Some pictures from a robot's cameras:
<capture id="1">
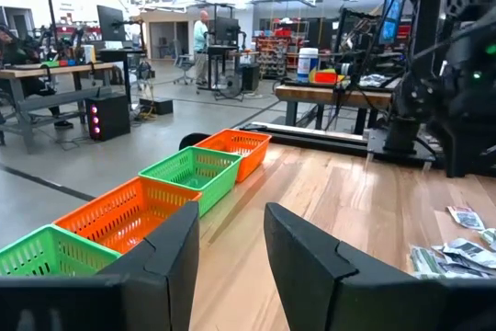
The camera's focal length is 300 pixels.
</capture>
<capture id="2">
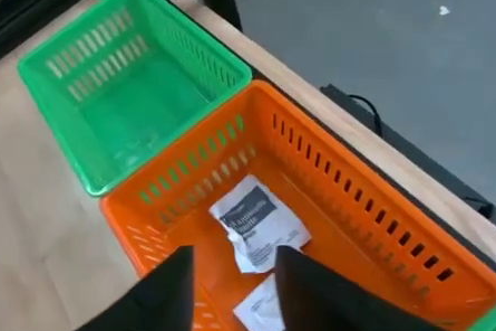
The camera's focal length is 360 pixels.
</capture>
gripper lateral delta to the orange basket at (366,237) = 2.9 inches right
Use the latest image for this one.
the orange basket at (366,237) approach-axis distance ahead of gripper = 2.9 inches
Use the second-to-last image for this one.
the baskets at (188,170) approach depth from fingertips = 16.7 inches
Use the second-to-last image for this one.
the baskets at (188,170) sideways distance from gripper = 2.0 inches left
